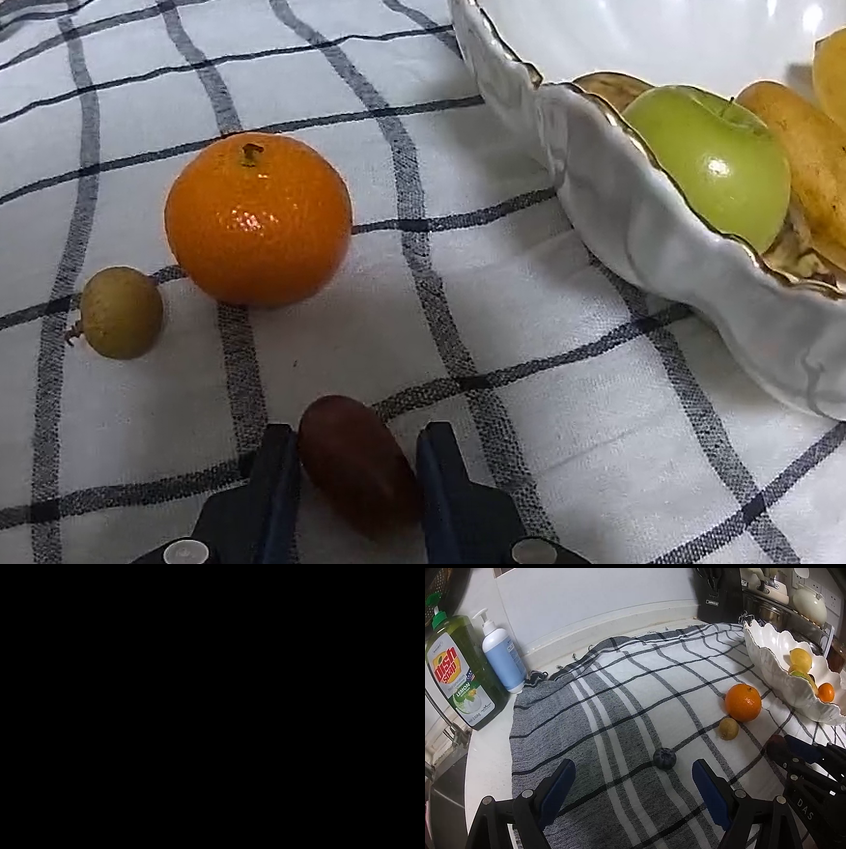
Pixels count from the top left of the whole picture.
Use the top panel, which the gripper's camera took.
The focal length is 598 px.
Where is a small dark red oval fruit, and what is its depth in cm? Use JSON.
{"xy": [354, 476], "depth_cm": 11.5}
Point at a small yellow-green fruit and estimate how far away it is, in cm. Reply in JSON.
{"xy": [122, 312], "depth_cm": 13.9}
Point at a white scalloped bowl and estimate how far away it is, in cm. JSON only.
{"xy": [687, 239], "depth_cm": 9.3}
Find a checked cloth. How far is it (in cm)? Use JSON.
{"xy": [542, 491], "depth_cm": 12.3}
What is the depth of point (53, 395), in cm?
14.1
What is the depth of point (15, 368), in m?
0.15
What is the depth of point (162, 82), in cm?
23.7
